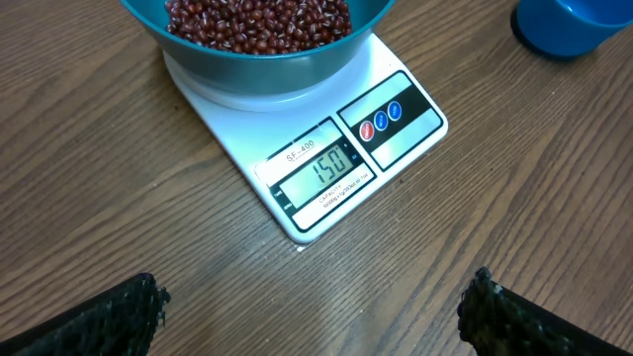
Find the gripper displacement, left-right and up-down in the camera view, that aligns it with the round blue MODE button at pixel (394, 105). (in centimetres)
Right by 5.8 centimetres, up by 1.5 centimetres
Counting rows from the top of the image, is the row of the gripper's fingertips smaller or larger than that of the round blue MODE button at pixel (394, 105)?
Larger
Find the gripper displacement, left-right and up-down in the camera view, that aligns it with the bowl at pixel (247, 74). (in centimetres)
Left by 3.6 centimetres, up by 4.7 centimetres
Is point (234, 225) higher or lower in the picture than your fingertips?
Higher
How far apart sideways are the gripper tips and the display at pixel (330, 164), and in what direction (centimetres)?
Right by 0.9 centimetres
